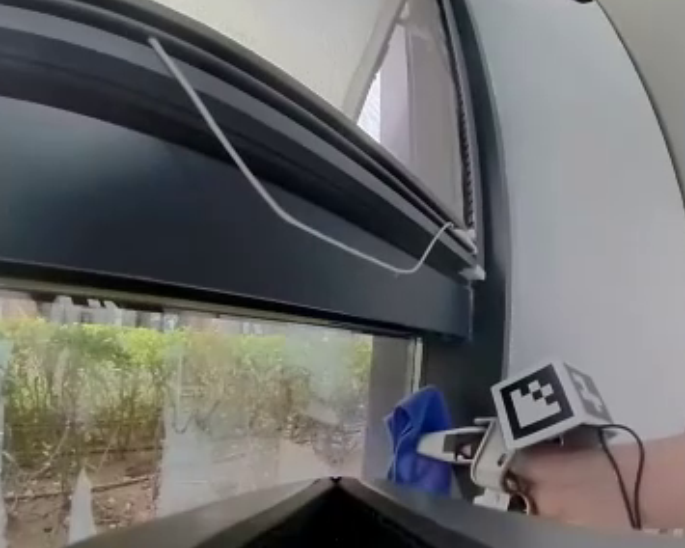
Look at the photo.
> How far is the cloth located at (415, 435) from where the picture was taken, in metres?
0.291 metres
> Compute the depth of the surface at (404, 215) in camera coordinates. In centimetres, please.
23.0 centimetres
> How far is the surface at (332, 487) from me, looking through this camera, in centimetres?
7.0 centimetres
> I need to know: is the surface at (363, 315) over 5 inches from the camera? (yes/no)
yes
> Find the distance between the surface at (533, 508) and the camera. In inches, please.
6.3 inches
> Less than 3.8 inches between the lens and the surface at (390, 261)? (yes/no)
no
